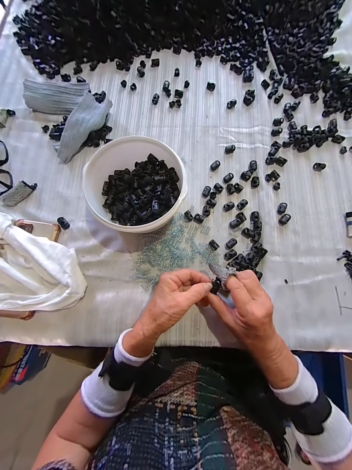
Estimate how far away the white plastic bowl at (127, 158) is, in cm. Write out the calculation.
Edges: (82, 184), (187, 185)
True span: about 18.9 cm
Span in the image = sqrt((187 - 82)^2 + (185 - 184)^2) = 105 px
Focal length: about 170 px
Distance from the camera = focal length * true span / span in the image = 170 * 18.9 / 105 = 30.6 cm
